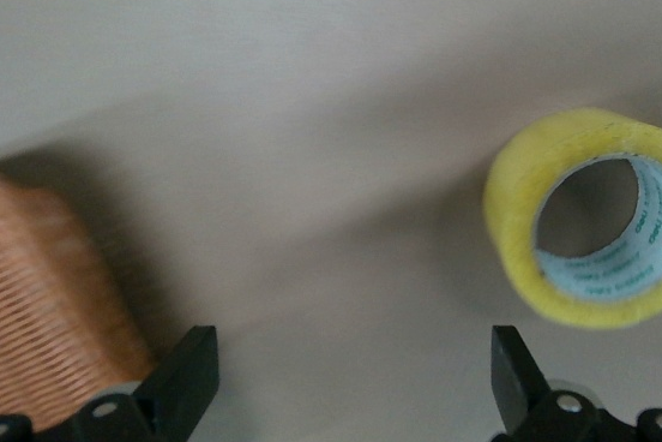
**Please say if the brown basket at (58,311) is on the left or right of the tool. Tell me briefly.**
Relative to the gripper, the brown basket at (58,311) is on the left.

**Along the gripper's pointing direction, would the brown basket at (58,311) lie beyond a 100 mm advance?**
no

